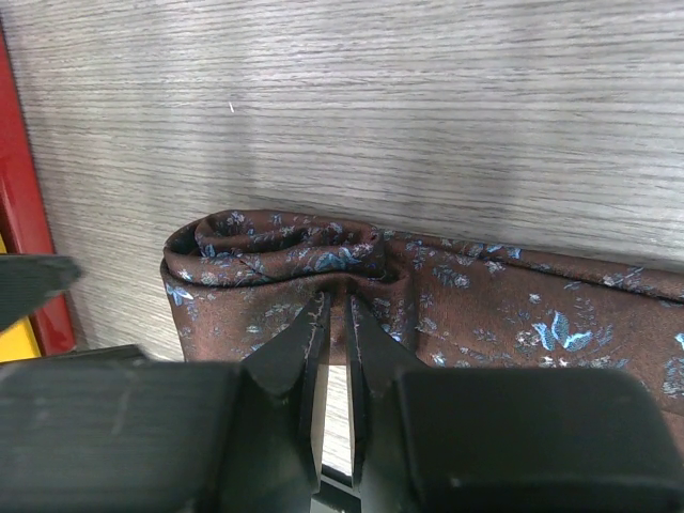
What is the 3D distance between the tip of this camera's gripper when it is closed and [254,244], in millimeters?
36

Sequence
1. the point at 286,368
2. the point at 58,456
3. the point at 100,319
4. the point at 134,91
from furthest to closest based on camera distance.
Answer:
the point at 100,319
the point at 134,91
the point at 286,368
the point at 58,456

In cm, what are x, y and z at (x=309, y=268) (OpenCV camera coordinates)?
(-1.1, 0.4, 13.8)

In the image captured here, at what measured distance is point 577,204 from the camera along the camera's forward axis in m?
0.12

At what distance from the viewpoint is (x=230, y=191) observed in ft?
0.59

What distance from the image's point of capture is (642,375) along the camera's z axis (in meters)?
0.11

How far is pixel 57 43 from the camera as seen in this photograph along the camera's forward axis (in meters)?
0.20

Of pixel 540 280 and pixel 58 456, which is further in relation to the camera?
pixel 540 280

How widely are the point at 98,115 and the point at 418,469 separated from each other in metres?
0.23

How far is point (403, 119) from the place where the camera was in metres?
0.14

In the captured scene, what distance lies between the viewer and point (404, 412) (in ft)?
0.13

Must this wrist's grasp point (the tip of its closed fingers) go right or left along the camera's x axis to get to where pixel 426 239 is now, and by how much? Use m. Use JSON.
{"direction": "right", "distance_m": 0.031}

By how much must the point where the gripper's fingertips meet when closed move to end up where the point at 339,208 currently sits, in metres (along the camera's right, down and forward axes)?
(0.001, -0.036, 0.009)

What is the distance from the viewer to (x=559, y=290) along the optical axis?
0.12 meters

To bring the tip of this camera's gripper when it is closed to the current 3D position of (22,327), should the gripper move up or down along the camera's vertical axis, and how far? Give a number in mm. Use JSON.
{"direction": "down", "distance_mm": 24}

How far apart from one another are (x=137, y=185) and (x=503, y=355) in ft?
0.61

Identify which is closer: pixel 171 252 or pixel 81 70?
pixel 171 252

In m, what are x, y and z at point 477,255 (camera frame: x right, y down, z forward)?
(0.042, 0.000, 0.132)

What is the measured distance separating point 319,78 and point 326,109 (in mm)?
11

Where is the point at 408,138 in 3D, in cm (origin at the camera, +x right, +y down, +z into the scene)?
(2.1, -3.8, 13.6)

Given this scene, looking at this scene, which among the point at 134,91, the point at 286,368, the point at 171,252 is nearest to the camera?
the point at 286,368

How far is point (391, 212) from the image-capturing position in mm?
148

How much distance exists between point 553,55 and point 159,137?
0.16 m

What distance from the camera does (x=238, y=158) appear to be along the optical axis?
0.566 feet

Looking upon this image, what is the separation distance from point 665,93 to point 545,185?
0.03 m

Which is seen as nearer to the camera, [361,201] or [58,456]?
[58,456]
